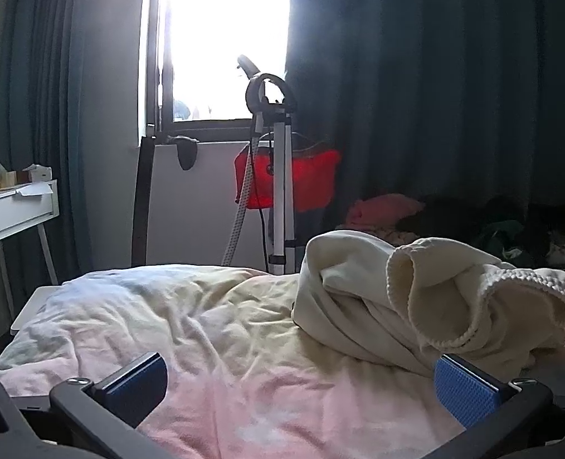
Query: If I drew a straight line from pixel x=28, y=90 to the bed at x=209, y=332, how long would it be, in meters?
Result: 1.95 meters
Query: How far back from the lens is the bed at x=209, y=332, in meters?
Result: 0.53 meters
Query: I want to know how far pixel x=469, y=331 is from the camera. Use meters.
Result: 0.40 meters
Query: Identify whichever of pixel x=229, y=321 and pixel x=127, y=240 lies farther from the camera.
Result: pixel x=127, y=240
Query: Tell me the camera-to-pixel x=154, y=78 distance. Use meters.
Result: 1.90 meters
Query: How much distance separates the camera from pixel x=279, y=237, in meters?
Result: 1.27 meters
